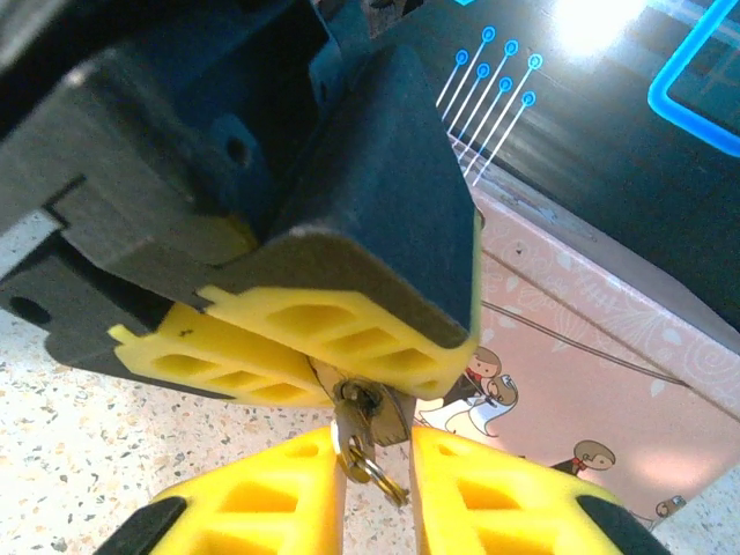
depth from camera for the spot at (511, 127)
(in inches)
Roughly 23.3 inches.
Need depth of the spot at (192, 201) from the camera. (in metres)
It's roughly 0.040 metres from the lens.
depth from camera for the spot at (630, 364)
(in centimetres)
The depth is 15.6 centimetres.
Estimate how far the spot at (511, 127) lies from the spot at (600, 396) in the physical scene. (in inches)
~19.8 inches
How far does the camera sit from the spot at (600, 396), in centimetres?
Approximately 16.4 centimetres.
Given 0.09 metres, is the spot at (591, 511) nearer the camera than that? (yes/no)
yes
